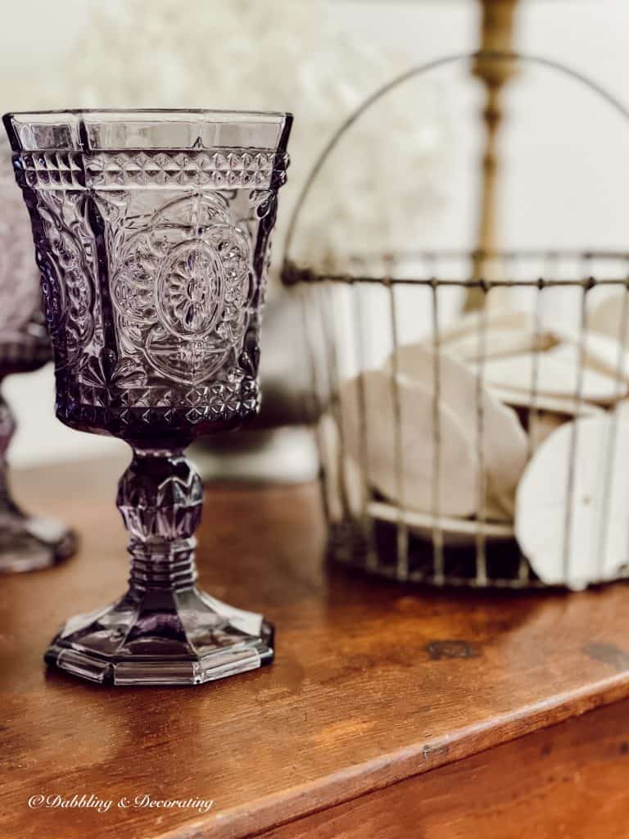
How long is the purple glass goblet located at (155, 350) please (centimeters)? Number only.
Answer:
16.8
Tell me the distance from the camera to the purple glass goblet located at (155, 350). Give it in centimeters. Number only.
Answer:
46.8
